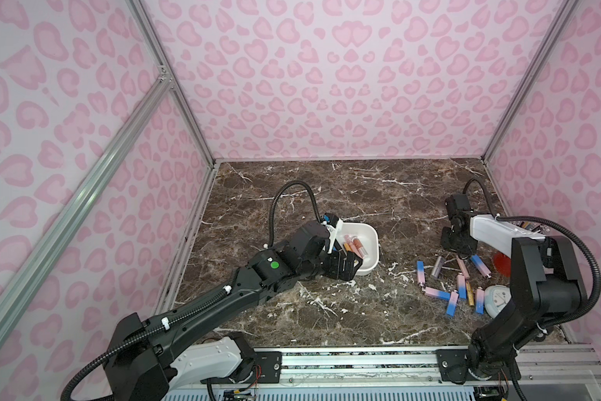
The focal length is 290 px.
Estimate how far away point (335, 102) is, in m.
1.073
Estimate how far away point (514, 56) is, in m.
0.943
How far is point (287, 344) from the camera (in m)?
0.794
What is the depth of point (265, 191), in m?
1.135
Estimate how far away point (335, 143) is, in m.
1.224
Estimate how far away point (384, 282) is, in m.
0.899
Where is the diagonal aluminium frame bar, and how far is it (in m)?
(107, 161), 0.689 m
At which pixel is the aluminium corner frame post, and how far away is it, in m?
(152, 34), 0.850 m
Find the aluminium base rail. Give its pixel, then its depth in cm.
(556, 365), 77.1 cm
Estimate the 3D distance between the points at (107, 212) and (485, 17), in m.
1.178
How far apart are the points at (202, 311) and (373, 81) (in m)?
0.859
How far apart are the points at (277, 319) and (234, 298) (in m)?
0.403
